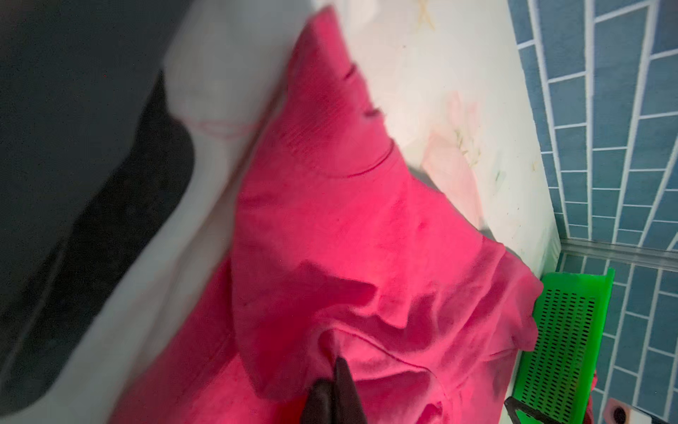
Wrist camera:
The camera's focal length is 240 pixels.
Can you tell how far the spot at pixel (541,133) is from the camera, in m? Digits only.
0.392
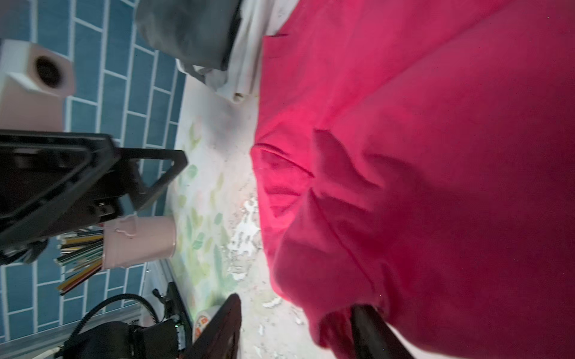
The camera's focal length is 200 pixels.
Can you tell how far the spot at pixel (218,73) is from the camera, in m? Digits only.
0.281
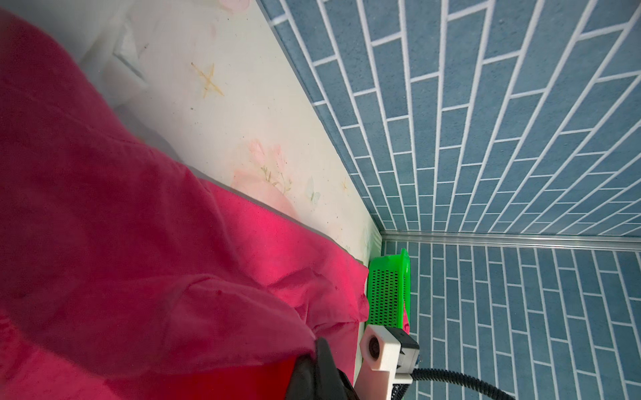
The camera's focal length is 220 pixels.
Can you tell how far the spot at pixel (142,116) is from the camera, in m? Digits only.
0.139
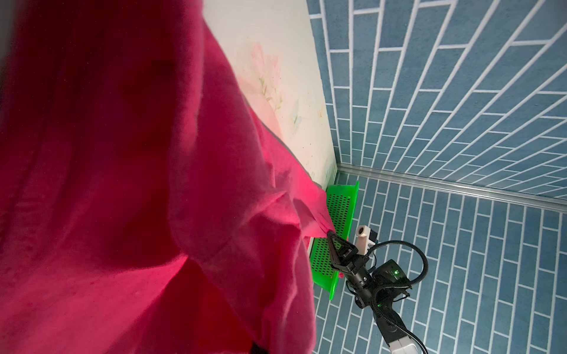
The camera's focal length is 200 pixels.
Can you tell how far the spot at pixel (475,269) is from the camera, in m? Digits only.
0.688
